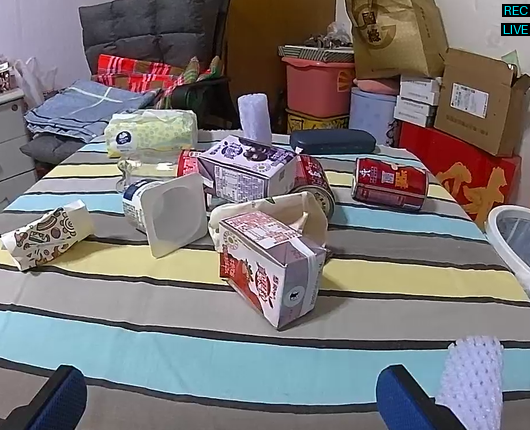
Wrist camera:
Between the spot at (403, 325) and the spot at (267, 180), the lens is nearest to the spot at (403, 325).
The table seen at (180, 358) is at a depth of 0.190 m.
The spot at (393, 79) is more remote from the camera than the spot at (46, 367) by 0.859 m.
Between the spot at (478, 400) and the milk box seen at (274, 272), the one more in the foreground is the spot at (478, 400).
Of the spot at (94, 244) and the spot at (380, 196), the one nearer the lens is the spot at (94, 244).
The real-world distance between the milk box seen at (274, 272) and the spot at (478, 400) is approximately 0.137 m.
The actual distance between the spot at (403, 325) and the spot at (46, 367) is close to 0.236 m.
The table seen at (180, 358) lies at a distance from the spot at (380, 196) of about 0.277 m.
